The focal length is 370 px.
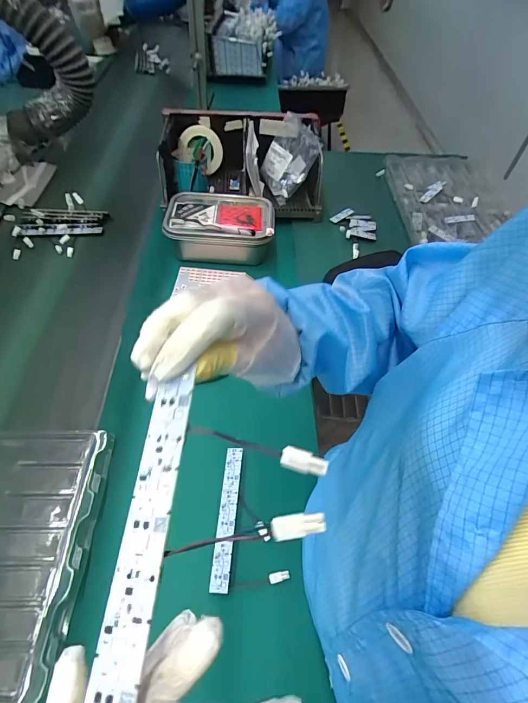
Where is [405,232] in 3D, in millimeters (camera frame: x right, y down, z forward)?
(365, -307, 947)

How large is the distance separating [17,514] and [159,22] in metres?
2.233

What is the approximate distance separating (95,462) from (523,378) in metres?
0.545

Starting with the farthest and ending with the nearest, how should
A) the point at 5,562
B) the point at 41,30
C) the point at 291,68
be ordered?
the point at 291,68 → the point at 41,30 → the point at 5,562

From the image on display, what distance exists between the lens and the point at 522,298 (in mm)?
233

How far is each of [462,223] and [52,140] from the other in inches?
41.82

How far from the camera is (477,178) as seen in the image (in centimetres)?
111.2

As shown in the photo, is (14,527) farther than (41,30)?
No

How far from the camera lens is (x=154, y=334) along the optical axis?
216mm

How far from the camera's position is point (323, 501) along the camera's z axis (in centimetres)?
41.5

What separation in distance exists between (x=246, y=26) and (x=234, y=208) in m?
1.211

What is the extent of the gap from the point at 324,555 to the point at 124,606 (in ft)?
0.853

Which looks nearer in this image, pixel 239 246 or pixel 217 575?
pixel 217 575

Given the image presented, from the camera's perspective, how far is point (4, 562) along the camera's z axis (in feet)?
1.570

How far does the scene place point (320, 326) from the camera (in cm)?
28.5

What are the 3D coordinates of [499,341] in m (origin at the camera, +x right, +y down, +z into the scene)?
(0.146, -0.006, 0.227)

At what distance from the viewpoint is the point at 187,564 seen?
19.27 inches

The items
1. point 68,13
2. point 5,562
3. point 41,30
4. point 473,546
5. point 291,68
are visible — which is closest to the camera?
point 473,546

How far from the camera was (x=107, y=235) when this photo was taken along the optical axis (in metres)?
0.921

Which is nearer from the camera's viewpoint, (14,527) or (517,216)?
(517,216)

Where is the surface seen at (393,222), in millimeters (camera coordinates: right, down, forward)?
(341, -340, 967)

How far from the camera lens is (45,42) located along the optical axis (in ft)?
2.574

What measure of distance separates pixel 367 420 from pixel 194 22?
1647 millimetres
